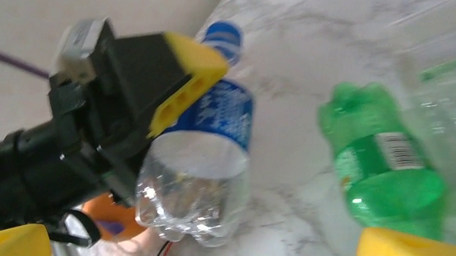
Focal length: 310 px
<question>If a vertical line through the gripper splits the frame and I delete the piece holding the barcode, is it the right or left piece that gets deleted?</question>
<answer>right</answer>
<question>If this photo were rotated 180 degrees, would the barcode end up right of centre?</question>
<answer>no</answer>
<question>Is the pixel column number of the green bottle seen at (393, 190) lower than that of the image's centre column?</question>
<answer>no</answer>
